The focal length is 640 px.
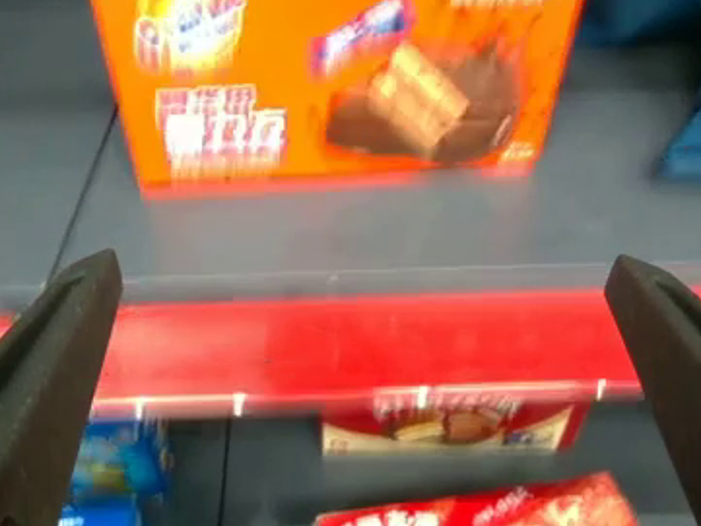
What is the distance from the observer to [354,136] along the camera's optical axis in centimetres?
27.2

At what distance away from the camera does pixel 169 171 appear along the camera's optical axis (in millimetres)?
273

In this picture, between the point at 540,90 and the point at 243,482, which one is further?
the point at 243,482

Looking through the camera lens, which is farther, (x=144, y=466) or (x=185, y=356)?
(x=144, y=466)

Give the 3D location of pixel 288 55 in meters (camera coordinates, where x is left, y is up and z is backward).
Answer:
(0.024, 0.079, -0.245)

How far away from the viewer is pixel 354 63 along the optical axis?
0.25 meters

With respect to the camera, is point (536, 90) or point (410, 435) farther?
point (410, 435)

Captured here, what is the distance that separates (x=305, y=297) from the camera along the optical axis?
23.7 centimetres

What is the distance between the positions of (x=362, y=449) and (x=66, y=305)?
57.7cm

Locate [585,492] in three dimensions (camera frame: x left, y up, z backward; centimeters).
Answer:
(-18.9, -18.5, -50.8)

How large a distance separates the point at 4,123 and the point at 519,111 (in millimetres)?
256

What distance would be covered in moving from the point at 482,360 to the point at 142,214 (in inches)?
6.03

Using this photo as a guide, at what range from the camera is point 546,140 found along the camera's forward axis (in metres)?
0.31

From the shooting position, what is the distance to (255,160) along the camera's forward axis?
274 millimetres

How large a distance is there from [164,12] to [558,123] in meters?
0.19

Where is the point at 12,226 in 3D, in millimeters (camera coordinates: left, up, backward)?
(143, 16, -262)

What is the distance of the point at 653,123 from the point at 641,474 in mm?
444

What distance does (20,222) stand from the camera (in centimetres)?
26.4

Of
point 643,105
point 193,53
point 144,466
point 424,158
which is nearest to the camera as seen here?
point 193,53

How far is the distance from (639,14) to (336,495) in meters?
0.47

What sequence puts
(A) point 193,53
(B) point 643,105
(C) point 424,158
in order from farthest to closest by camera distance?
(B) point 643,105, (C) point 424,158, (A) point 193,53

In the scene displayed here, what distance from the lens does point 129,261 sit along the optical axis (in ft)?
0.80

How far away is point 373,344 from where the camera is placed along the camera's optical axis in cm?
24.5
